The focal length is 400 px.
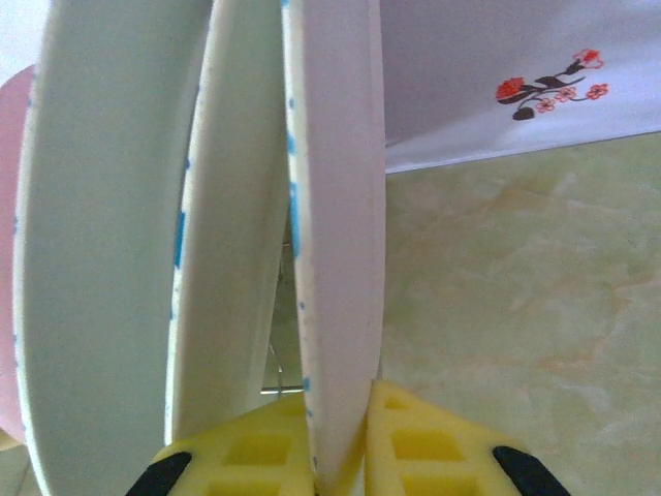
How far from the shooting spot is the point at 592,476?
0.641 feet

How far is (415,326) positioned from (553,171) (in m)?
0.156

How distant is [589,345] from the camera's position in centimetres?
22.6

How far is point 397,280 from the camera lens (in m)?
0.286

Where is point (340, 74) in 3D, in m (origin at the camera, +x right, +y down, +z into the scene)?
(0.001, -0.028, 0.065)

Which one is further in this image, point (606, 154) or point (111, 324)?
point (606, 154)

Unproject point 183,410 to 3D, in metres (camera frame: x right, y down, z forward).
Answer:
(-0.025, 0.027, 0.066)

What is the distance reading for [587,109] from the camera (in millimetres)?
275

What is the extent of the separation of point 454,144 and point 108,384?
0.947 feet

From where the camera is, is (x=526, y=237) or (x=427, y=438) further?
(x=526, y=237)

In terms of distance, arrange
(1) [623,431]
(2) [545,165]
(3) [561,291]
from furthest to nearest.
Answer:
(2) [545,165] → (3) [561,291] → (1) [623,431]

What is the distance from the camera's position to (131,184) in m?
0.087

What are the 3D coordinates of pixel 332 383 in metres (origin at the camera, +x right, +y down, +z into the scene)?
(0.000, 0.021, 0.063)

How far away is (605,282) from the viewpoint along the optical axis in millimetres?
242

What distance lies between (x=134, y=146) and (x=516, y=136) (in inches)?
11.27

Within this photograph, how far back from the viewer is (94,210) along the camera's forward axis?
0.078 m

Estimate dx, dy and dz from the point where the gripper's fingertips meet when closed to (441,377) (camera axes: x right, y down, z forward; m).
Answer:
(0.063, 0.041, 0.149)

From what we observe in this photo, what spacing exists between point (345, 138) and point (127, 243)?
5.4 centimetres

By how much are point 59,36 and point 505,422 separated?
0.245 metres

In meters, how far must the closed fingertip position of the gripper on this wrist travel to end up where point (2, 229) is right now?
0.128

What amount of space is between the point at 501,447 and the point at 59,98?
9.3 cm

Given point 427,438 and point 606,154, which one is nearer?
point 427,438

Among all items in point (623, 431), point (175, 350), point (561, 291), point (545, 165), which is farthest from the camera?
point (545, 165)

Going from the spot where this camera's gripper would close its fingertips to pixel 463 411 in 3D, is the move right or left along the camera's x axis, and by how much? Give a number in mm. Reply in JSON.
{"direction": "right", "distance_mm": 72}

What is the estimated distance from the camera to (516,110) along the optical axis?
0.922 feet

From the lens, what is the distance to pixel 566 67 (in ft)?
0.830

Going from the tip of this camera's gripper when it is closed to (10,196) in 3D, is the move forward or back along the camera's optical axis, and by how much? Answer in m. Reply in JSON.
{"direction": "forward", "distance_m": 0.043}
